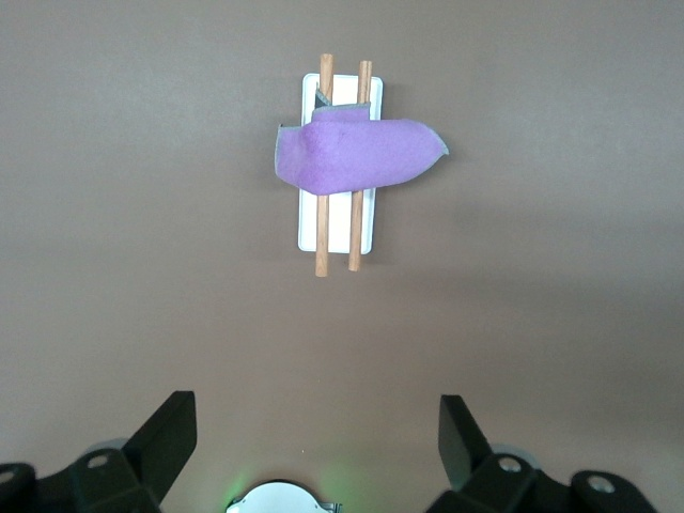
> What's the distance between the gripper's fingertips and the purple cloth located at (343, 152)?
Around 13.0 in, I'd say.
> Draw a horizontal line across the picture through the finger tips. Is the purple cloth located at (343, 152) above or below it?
In the picture, the purple cloth located at (343, 152) is above the finger tips.
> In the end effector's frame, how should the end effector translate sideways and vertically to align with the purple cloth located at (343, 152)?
Move the gripper 0.3 in to the right and 6.0 in up.
